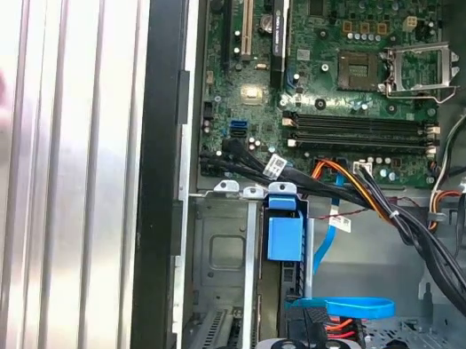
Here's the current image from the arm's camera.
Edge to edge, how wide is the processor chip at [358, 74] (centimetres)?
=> I'd estimate 4.2 centimetres.
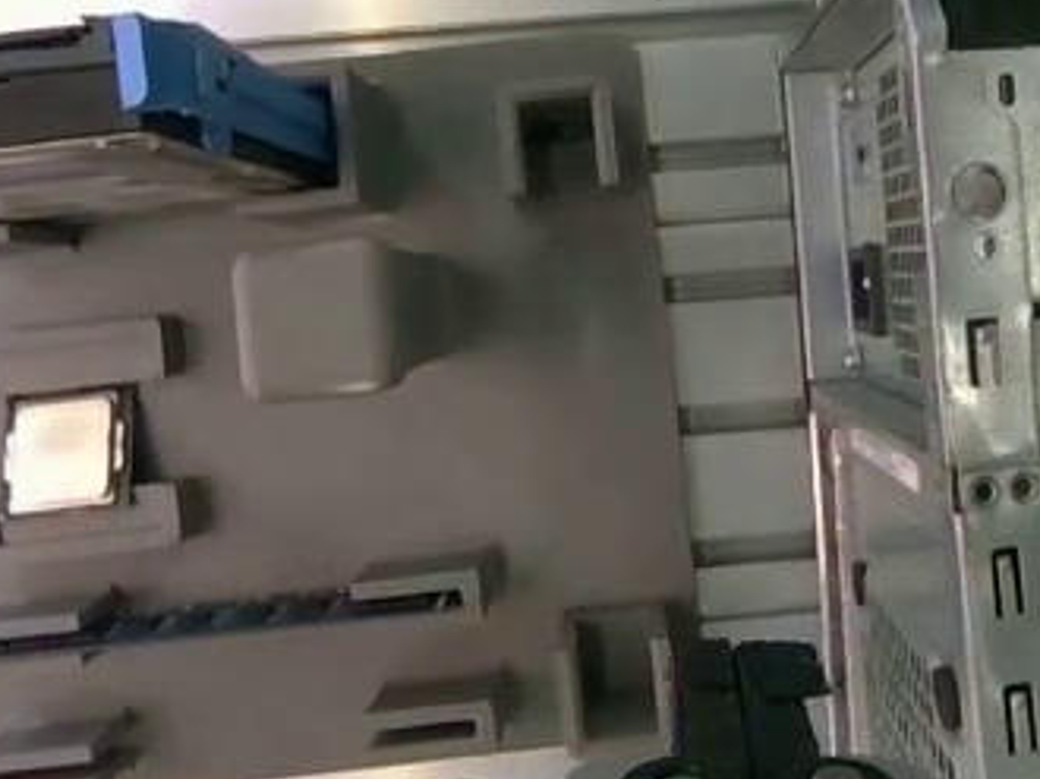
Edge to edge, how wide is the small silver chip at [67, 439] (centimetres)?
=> I'd estimate 3.4 centimetres.
